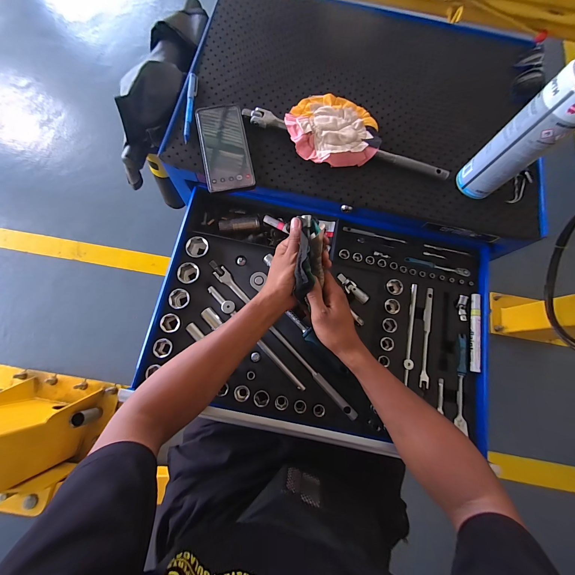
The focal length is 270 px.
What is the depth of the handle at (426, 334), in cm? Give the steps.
Opposite edges: (429, 288), (423, 390)
True span parallel to the image plane: about 18.7 cm
Span in the image = sqrt((429 - 423)^2 + (390 - 288)^2) = 102 px
Distance = focal length * true span / span in the image = 270 * 18.7 / 102 = 49.5 cm
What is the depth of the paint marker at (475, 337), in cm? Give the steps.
Opposite edges: (475, 293), (475, 372)
True span parallel to the image plane: about 14.3 cm
Span in the image = 372 - 293 = 79 px
Distance = focal length * true span / span in the image = 270 * 14.3 / 79 = 48.9 cm
